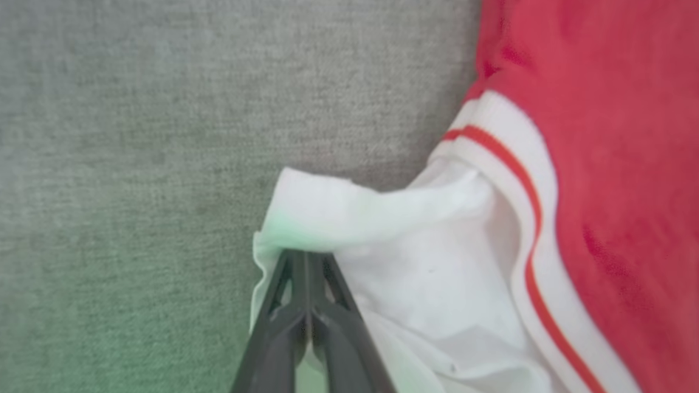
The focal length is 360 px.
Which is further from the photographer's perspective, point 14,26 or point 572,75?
point 572,75

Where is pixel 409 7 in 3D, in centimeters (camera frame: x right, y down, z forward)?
(1.8, -5.8, 11.2)

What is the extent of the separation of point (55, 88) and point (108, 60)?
0.016 meters

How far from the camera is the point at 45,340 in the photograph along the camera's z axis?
85 mm

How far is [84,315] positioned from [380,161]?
0.301 ft

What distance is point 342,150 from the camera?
0.347 ft

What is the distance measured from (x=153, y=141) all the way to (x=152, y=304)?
4.4 centimetres

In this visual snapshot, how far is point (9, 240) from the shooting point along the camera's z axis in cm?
8.3

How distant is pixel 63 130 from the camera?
0.288 feet

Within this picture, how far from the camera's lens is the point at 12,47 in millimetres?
86

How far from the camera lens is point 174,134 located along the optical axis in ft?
0.310

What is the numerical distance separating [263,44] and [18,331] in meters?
0.103

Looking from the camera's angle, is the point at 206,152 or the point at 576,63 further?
the point at 576,63

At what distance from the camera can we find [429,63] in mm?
113

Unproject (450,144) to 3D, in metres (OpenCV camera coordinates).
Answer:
(0.029, -0.015, 0.110)

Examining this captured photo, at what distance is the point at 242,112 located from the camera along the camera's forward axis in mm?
99

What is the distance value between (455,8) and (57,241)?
13.3cm

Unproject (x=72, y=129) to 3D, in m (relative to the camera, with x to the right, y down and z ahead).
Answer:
(-0.074, -0.018, 0.088)

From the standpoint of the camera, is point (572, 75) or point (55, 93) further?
point (572, 75)

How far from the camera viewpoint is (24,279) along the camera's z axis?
0.084 metres
